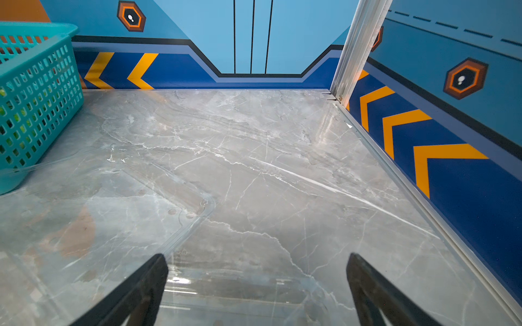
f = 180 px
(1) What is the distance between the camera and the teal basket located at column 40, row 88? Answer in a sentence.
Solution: The camera is 22.2 cm from the teal basket.
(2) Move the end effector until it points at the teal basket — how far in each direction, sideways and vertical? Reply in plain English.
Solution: 26.3 cm left and 6.0 cm up to line up with the teal basket.
